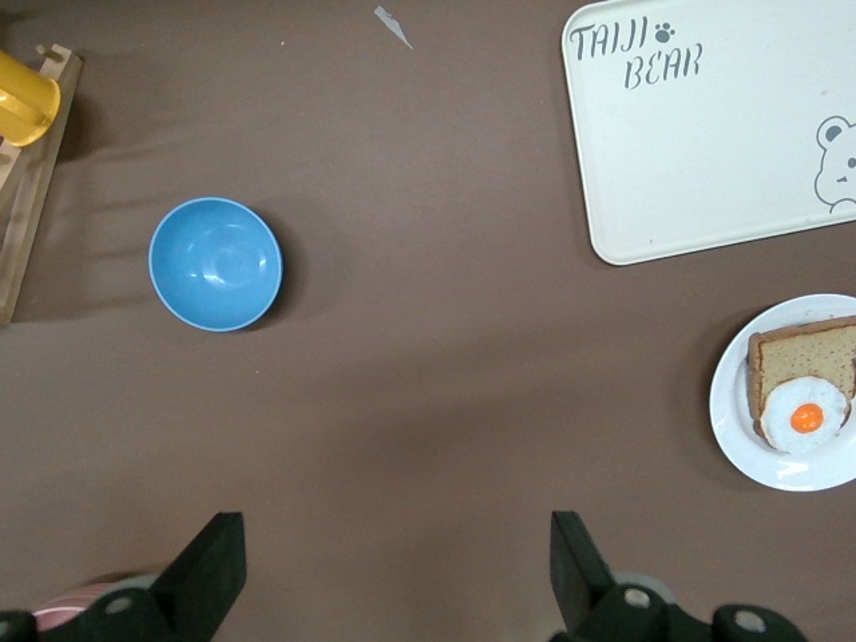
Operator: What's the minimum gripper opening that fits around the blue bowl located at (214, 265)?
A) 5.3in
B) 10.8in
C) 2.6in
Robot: A
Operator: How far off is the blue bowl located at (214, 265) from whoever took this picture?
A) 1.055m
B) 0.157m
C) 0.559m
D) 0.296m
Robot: C
